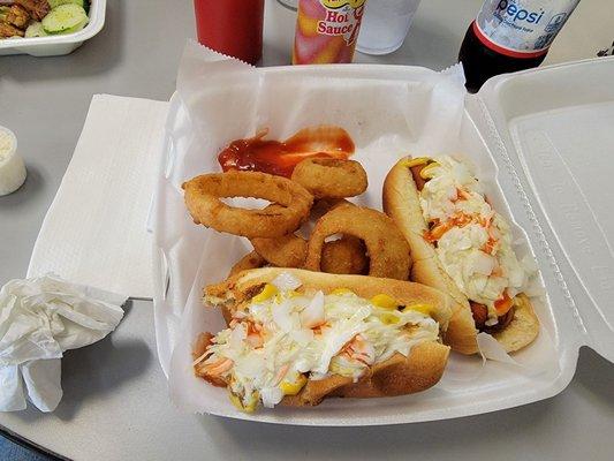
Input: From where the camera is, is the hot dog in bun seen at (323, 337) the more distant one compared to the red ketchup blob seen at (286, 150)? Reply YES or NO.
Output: NO
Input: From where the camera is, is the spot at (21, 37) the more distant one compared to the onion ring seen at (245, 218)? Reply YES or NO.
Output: YES
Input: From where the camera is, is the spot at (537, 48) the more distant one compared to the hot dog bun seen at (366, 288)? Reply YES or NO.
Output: YES
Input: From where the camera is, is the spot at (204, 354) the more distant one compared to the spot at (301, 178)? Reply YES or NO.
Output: NO
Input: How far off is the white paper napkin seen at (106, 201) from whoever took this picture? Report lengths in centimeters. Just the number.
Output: 55.9
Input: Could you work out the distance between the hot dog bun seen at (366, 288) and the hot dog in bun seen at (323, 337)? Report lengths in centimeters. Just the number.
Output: 4.4
